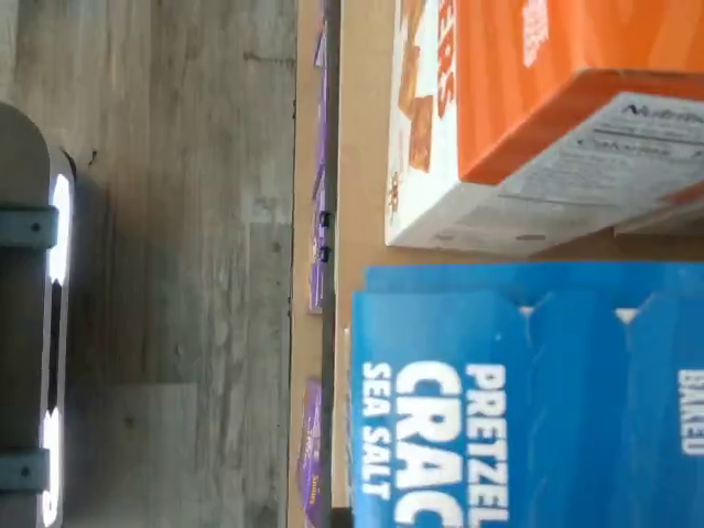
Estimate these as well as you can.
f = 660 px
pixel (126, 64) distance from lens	1.051 m
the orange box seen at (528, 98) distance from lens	0.144 m
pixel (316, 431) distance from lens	0.743 m
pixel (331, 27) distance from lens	0.379 m
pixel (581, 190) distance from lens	0.195 m
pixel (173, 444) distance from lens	0.987 m
